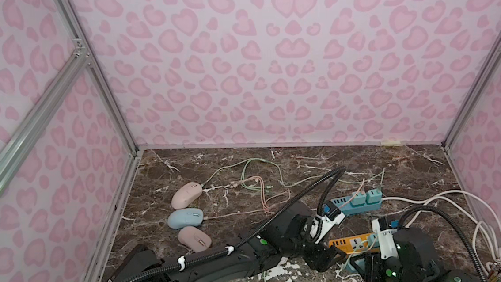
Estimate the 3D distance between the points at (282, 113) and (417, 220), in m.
0.566
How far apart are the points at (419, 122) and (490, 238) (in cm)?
45.6
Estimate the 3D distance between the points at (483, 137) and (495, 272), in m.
0.536
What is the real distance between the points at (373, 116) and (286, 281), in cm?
66.0
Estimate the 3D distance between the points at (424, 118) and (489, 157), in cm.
24.7
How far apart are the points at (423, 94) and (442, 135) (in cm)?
23.0
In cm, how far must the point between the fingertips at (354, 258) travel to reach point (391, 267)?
13.0
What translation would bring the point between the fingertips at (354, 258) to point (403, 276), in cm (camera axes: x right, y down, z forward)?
6.1, -0.4, -15.0
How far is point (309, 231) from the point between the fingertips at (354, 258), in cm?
16.8
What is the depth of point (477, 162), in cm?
113.3
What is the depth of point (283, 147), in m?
1.234
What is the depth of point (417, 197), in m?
1.090
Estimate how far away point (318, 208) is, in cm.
70.9
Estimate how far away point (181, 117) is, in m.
1.178
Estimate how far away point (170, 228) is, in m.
1.019
